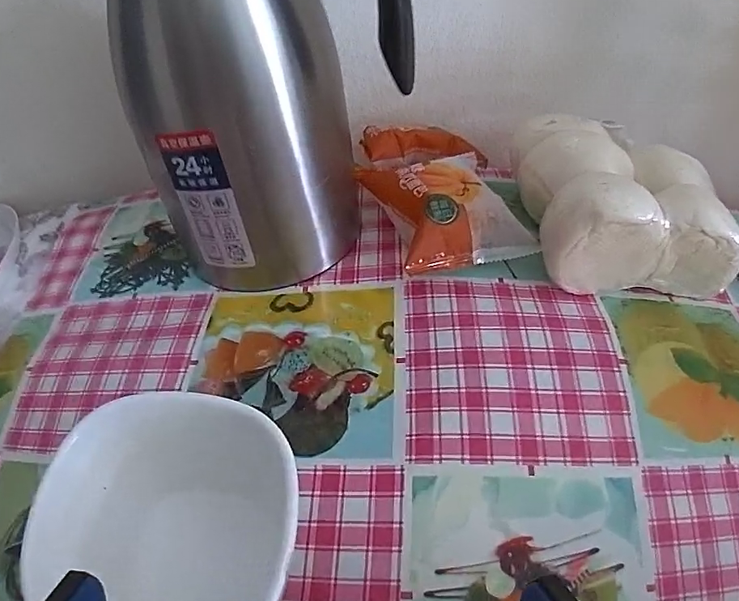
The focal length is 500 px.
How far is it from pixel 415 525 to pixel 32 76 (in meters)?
0.479

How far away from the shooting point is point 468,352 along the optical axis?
267 millimetres

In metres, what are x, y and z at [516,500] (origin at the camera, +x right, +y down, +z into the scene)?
(0.070, 0.088, 0.209)

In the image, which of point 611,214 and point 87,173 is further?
point 87,173

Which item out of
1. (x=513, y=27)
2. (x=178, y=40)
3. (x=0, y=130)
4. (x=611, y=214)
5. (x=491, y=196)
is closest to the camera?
(x=178, y=40)

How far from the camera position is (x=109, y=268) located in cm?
35.0

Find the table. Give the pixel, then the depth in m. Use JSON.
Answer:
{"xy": [517, 377], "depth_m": 0.254}

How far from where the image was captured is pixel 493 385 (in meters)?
0.252

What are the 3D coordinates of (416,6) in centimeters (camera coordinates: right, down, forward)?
(4.3, -23.3, 34.0)

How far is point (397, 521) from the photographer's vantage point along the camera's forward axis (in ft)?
0.673

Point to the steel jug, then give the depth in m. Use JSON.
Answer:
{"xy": [235, 100], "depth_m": 0.232}

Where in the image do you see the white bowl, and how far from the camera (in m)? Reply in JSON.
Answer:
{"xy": [169, 539], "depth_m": 0.201}

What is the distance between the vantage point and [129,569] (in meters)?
0.190

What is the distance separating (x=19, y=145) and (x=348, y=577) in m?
0.495

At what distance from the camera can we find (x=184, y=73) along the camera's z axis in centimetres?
22.0

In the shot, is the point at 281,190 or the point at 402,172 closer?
the point at 281,190

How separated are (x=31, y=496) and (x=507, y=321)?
0.960 ft

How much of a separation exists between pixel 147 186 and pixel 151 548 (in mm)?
357

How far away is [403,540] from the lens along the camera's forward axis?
0.651 feet

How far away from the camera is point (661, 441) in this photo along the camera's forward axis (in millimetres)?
225
